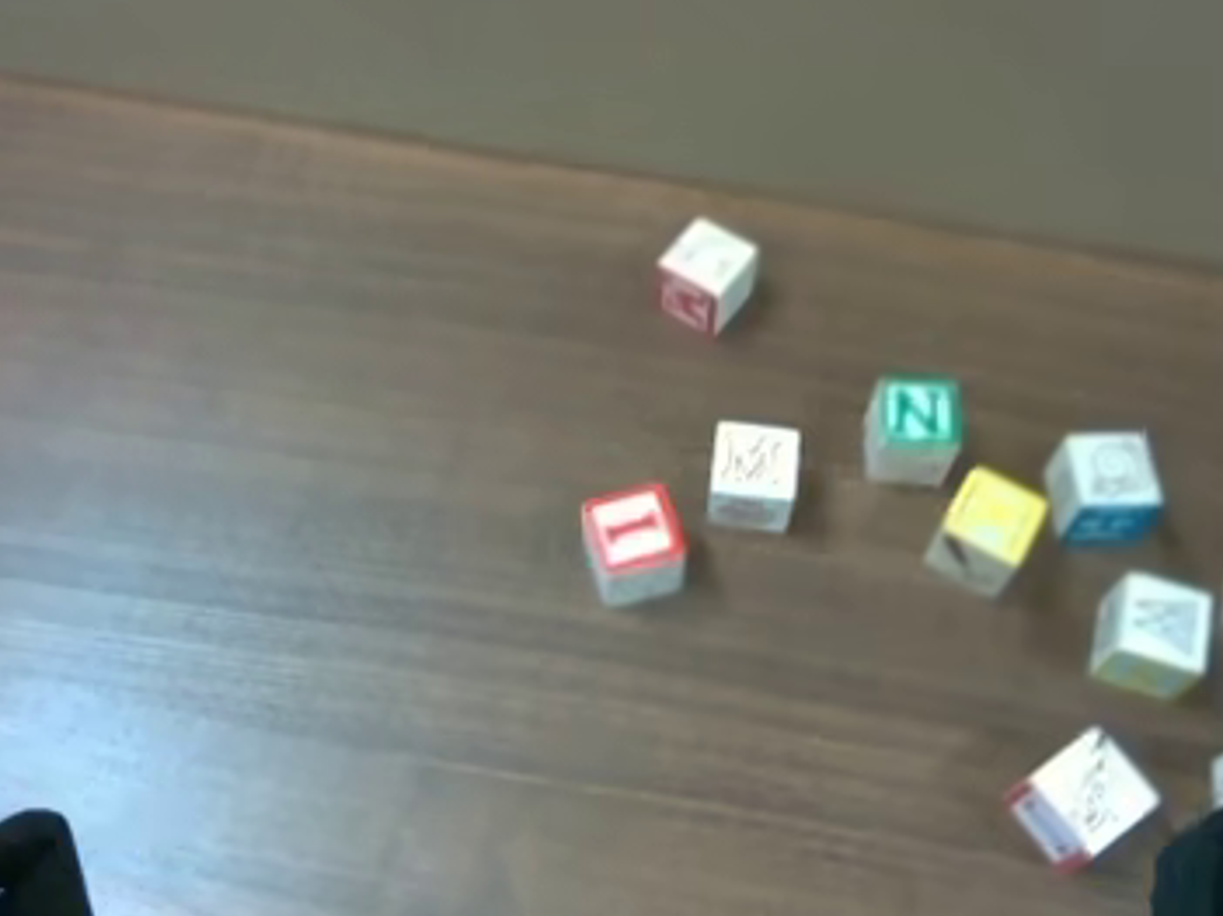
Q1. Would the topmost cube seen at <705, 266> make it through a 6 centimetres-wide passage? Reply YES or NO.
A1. YES.

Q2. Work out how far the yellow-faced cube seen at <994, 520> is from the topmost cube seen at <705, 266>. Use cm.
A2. 15.3

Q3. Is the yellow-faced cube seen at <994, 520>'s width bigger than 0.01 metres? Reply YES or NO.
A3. YES.

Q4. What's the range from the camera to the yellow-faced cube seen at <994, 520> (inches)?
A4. 15.9

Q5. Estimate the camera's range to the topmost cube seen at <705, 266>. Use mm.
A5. 460

